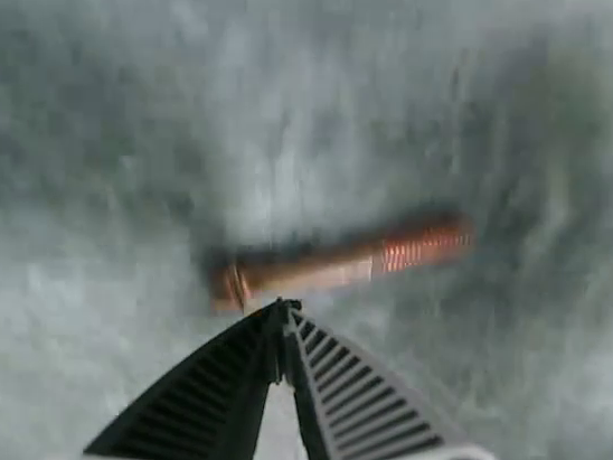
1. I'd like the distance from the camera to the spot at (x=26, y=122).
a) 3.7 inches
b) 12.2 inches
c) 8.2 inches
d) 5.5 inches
d)
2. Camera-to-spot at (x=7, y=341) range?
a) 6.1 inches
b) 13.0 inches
a)
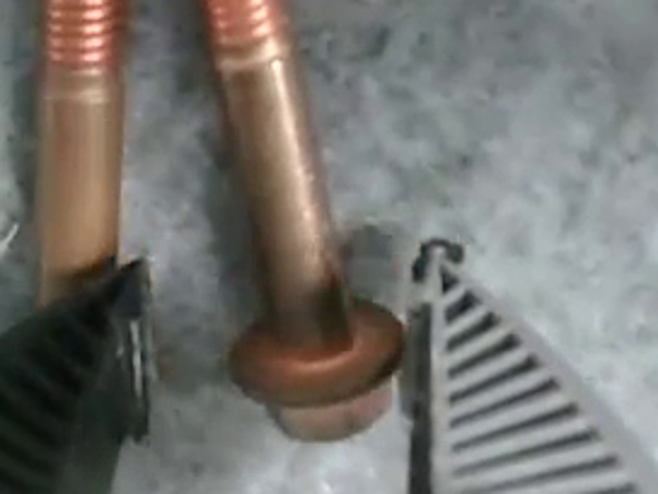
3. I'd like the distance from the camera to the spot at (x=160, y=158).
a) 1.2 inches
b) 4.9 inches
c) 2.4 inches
b)
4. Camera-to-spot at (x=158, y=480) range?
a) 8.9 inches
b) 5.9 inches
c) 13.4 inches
b)
